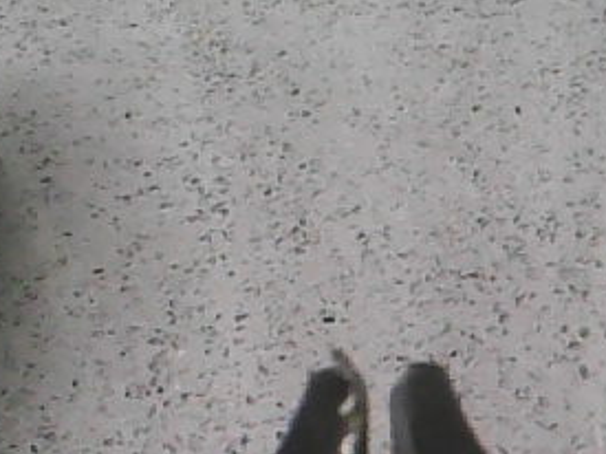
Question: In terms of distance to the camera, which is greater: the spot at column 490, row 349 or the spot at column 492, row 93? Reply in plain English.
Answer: The spot at column 492, row 93 is further.

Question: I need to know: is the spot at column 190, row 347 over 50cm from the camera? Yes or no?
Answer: no

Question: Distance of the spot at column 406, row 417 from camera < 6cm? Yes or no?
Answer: no

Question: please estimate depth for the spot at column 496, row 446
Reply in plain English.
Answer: That's 22.4cm.

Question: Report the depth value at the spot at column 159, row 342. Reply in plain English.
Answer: It's 25.3cm away.

